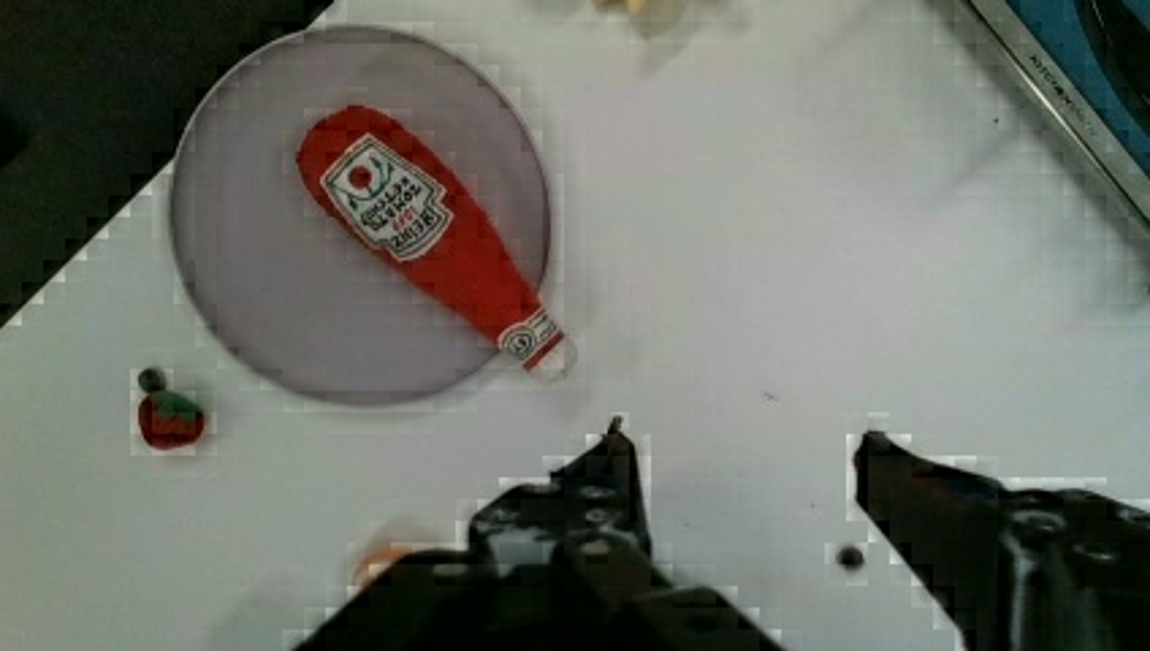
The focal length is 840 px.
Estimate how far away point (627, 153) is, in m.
0.547
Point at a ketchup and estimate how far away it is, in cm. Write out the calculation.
Position in the image: (419, 237)
Edges: (318, 126), (572, 359)
Apparent size = √((572 − 318)² + (359 − 126)²) = 345 px
Real size ≈ 21.2 cm
Depth = focal length × real size / apparent size = 840 × 21.2 / 345 = 51.6 cm
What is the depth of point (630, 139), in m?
0.547
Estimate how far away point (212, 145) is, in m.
0.503
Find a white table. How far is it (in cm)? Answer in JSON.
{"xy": [815, 245], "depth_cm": 54.4}
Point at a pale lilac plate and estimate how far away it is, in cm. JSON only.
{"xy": [256, 297], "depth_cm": 53.0}
